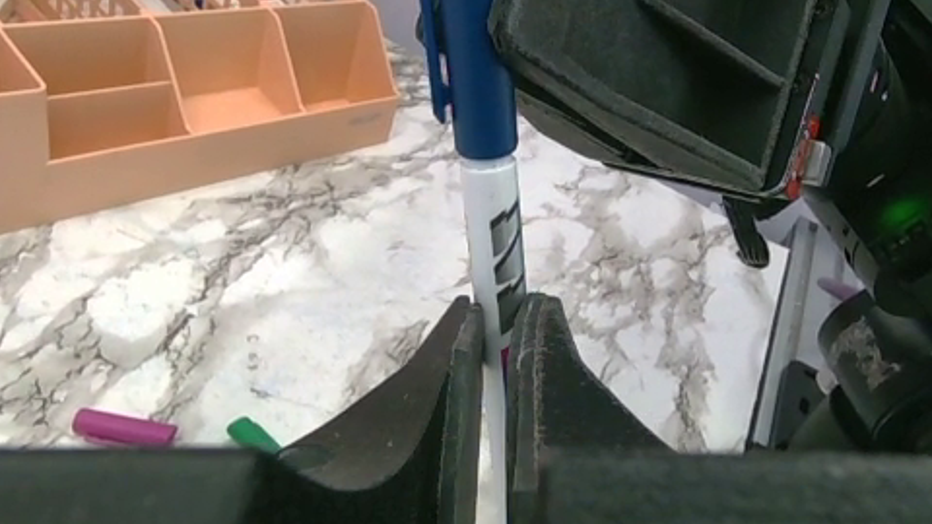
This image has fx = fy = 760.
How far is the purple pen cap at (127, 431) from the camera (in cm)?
31.3
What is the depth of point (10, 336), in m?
0.36
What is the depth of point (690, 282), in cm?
58.4
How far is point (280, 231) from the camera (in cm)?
47.8
